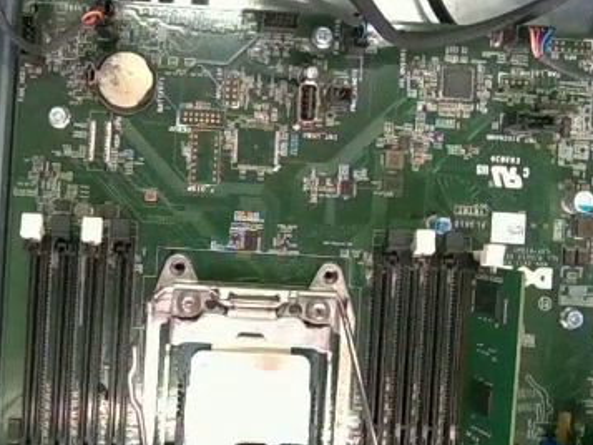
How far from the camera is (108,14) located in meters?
0.221

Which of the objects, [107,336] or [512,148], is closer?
[107,336]

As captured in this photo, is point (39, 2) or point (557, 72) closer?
point (39, 2)

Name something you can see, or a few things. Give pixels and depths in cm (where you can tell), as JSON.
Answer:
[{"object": "thin silver wire locking lever", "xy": [140, 410]}, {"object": "thin square silver cpu cover", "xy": [334, 386], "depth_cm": 24.3}, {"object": "green motherboard", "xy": [254, 155], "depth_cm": 24.2}]

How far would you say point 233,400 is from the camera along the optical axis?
9.16 inches

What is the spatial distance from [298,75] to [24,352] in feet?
0.465

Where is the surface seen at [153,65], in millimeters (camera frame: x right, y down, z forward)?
(-52, -57, 237)

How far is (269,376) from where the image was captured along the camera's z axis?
234 mm

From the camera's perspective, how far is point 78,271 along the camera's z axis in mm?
229

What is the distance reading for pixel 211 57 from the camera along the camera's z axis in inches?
9.43

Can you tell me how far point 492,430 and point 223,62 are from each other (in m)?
0.159

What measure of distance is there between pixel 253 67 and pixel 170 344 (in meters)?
0.105

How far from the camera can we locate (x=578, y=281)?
25.8cm

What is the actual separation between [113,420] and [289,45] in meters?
0.151

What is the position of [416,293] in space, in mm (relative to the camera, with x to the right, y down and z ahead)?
(43, 26, 246)

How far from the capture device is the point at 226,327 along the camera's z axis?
0.233m

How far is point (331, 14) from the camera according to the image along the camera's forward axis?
0.808ft
